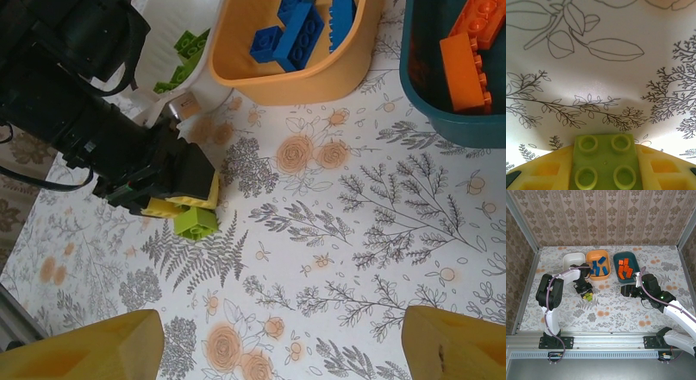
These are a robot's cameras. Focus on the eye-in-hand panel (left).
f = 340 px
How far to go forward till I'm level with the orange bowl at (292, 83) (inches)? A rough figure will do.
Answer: 9 inches.
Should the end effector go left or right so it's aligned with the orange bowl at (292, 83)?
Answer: Right.
